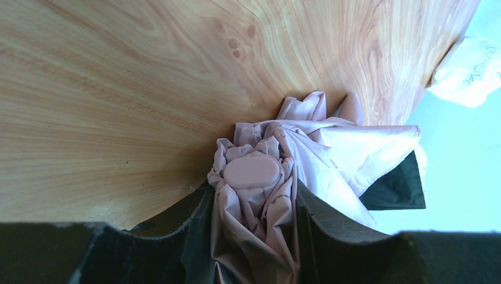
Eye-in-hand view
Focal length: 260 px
**Tell which is farther away: the pale oval knob or the pink fabric at x=329, y=152.**
the pink fabric

**What size is the pale oval knob along its longest edge? Measure in metres.**
about 0.024 meters

